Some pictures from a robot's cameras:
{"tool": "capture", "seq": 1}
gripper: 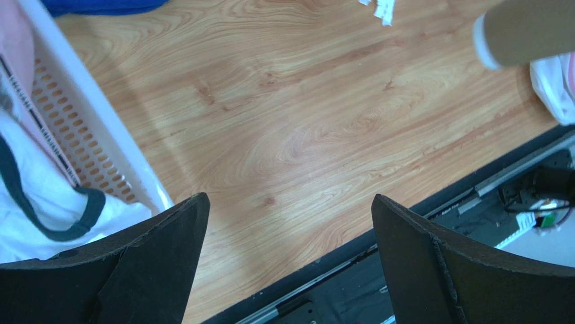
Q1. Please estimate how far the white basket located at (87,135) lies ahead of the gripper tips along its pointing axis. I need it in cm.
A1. ~16.3 cm

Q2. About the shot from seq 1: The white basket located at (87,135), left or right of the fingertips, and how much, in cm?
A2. Left 24.2 cm

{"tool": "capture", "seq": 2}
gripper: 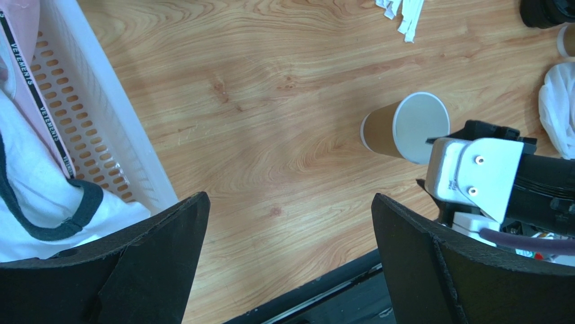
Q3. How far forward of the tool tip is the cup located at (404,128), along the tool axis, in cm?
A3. ~19.2 cm

